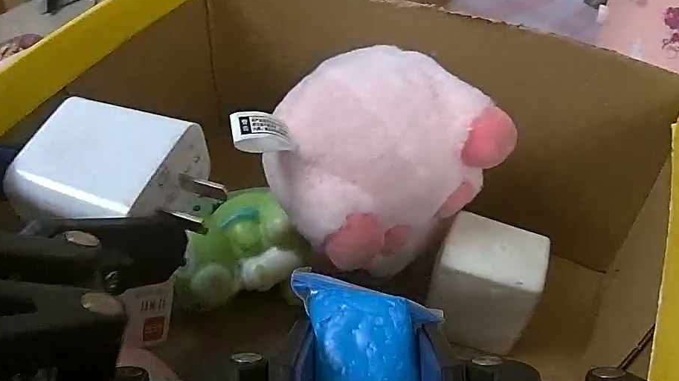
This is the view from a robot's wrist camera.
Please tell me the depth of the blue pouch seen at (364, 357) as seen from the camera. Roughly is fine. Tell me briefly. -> Somewhere near 13cm.
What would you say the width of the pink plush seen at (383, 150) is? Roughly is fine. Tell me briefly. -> Around 8cm, I'd say.
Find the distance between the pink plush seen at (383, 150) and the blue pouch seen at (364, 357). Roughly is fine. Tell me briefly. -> It's about 7cm.
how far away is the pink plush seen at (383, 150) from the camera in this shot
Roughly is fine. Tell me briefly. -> About 18cm from the camera.
